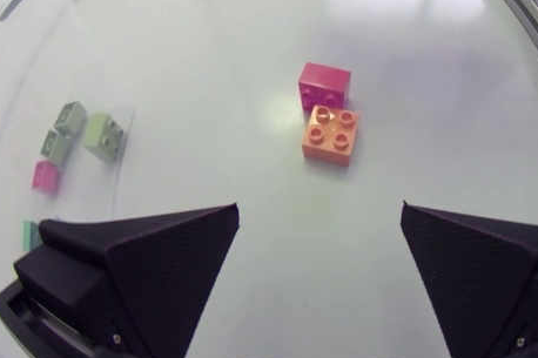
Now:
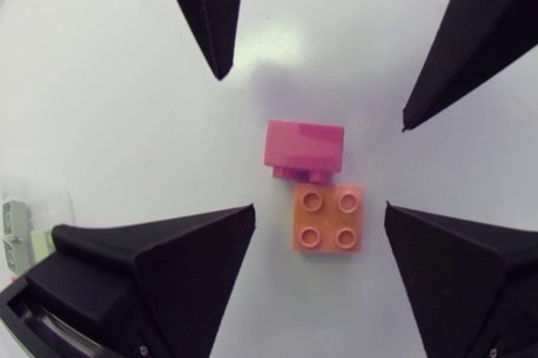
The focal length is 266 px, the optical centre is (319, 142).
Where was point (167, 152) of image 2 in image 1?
[232, 87]
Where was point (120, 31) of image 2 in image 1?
[214, 18]
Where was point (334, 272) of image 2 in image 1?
[328, 183]
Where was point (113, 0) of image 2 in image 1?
[210, 0]
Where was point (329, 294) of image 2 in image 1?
[321, 200]
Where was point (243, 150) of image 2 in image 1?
[285, 93]
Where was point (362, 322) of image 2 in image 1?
[343, 236]
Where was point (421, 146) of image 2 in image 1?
[407, 110]
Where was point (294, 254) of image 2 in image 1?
[301, 162]
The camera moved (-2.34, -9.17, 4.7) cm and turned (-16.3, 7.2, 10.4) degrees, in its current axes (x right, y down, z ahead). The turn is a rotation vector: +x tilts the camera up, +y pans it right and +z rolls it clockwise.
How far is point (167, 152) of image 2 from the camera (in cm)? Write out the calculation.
Same point in image 1: (232, 87)
Lens distortion: too large to triangulate
Estimated depth ≈ 13.5 cm
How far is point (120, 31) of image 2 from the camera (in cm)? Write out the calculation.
Same point in image 1: (214, 18)
Lens distortion: too large to triangulate
Estimated depth ≈ 14.7 cm
